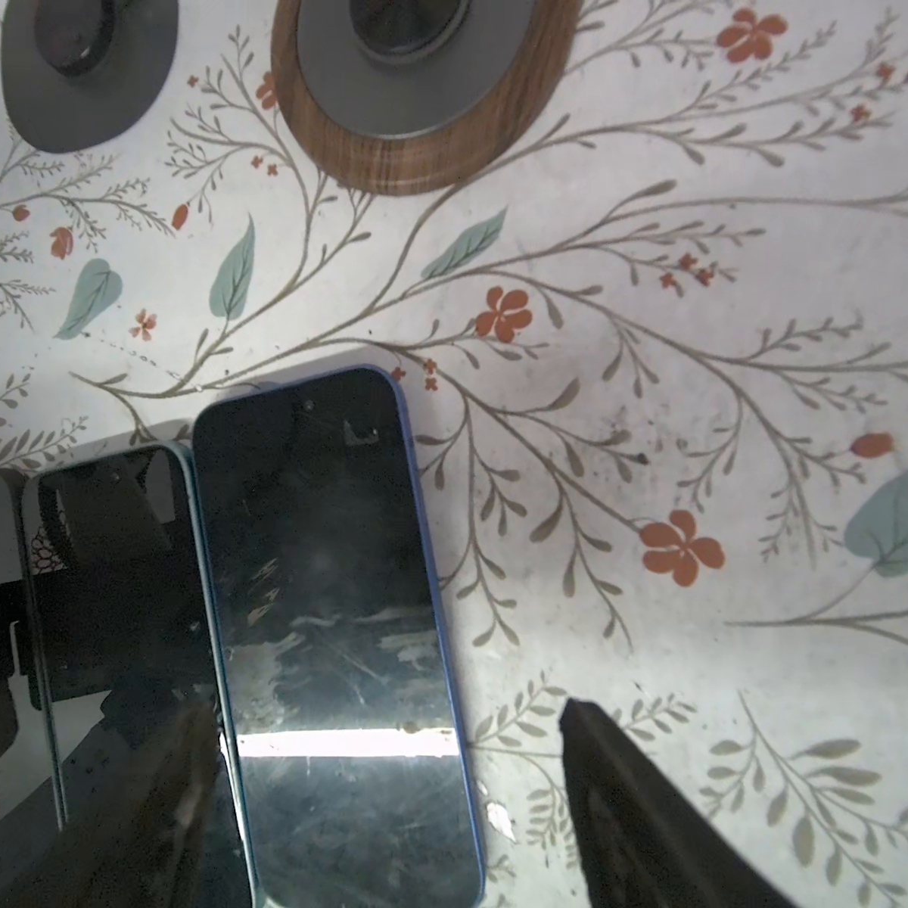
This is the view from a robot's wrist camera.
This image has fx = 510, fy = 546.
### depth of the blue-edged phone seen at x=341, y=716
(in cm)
Depth: 15.1 centimetres.

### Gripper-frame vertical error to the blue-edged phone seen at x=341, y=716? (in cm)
The gripper's vertical error to the blue-edged phone seen at x=341, y=716, expressed in its own frame, is 4.7 centimetres down.

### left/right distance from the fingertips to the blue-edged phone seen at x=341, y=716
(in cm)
Roughly 1.5 centimetres left for the blue-edged phone seen at x=341, y=716.

